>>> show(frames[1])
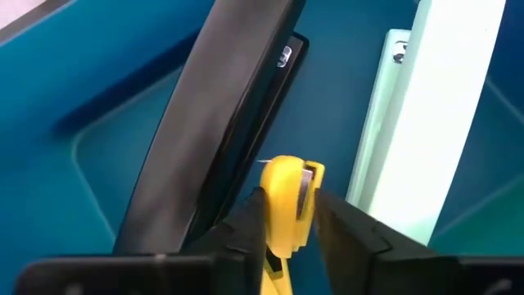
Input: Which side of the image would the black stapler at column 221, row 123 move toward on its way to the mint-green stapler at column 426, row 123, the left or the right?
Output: right
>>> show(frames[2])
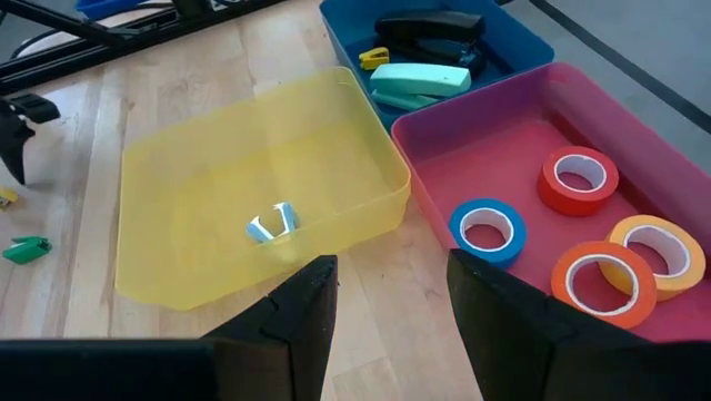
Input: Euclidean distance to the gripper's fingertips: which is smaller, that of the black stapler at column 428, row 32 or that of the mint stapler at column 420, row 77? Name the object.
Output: mint stapler
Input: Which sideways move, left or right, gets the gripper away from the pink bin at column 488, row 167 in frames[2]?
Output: left
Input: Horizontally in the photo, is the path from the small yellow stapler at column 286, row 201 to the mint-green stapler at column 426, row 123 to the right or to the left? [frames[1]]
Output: right
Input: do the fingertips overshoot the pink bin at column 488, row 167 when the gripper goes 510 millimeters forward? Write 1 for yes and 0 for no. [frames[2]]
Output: 1
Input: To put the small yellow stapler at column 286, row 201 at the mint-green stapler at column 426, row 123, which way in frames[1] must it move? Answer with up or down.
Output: up
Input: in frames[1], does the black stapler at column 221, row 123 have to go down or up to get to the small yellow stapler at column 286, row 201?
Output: down
